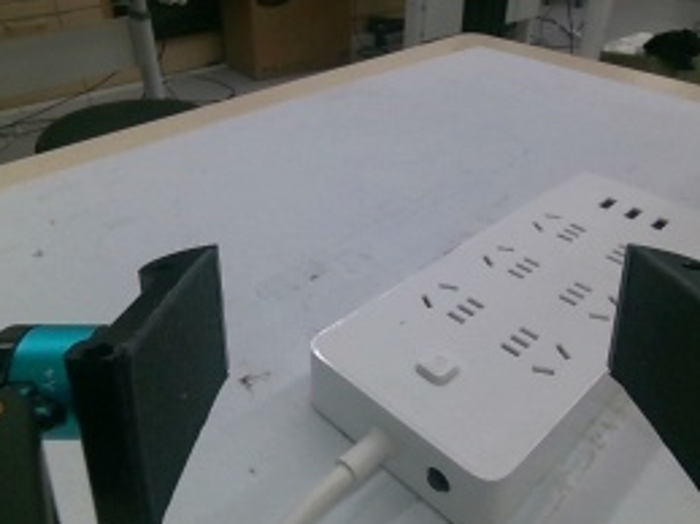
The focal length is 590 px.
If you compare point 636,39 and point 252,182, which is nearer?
point 252,182

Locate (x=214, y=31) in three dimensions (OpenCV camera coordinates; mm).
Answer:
(-593, -1016, 2625)

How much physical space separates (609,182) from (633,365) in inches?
9.61

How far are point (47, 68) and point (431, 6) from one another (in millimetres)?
1335

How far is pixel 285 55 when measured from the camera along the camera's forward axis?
261.4 cm

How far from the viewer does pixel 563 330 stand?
0.730 ft

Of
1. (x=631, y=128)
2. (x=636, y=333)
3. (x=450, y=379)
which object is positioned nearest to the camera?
(x=636, y=333)

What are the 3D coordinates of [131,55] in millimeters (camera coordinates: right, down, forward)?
(-666, -629, 1822)

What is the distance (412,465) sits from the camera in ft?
0.62

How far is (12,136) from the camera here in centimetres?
209.9

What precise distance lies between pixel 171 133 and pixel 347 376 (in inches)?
12.57

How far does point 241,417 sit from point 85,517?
0.202 ft

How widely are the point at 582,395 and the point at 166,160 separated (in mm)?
322

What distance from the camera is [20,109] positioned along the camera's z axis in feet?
7.37

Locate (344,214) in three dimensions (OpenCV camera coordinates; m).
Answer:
(-0.003, -0.028, 0.351)

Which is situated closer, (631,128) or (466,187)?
(466,187)

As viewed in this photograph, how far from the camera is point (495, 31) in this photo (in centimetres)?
146.7

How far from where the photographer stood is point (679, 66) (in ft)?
6.86

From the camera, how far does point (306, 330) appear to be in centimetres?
26.7

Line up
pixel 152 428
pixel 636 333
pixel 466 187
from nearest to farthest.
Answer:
pixel 152 428, pixel 636 333, pixel 466 187

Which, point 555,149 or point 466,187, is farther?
point 555,149

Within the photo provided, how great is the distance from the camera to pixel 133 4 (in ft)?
5.61

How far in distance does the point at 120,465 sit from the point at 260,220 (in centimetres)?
28.1
